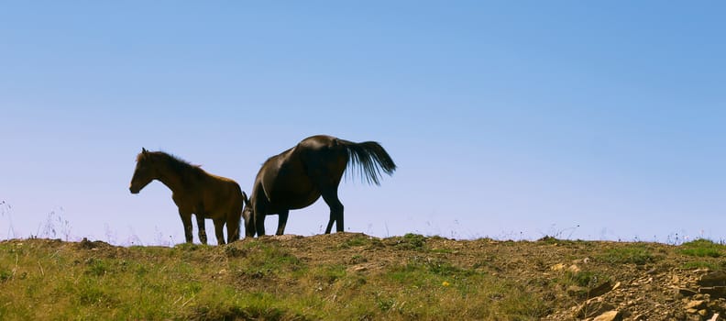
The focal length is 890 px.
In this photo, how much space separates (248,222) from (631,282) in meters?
10.6

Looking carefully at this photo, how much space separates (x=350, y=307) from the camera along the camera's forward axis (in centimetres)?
1084

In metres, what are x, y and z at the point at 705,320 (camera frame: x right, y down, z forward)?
(4.16, 1.95, 10.85)

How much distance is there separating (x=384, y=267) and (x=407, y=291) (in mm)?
1237

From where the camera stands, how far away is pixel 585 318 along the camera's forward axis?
35.8 ft

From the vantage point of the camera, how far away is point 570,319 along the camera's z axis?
35.8ft

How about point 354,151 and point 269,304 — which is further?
point 354,151

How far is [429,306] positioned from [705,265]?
4.31 m

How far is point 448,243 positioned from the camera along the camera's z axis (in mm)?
14922

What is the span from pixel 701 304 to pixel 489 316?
8.87ft

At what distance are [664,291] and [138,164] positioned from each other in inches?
465

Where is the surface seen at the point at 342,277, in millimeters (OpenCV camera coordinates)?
(-283, 1602, 12234)

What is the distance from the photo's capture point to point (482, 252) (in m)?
14.0

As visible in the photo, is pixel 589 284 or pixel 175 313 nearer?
pixel 175 313

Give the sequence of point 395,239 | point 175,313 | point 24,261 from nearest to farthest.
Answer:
point 175,313
point 24,261
point 395,239

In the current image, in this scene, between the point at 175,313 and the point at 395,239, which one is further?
the point at 395,239

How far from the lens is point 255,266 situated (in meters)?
13.2

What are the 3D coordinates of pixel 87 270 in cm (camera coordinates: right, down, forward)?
(-362, 144, 1173)

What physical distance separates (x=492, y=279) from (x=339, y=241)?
3.47m

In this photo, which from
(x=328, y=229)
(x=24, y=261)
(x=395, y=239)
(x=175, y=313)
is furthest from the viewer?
(x=328, y=229)

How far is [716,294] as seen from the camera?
11.6 meters

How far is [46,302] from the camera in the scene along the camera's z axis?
32.8ft

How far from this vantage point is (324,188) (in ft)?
59.2
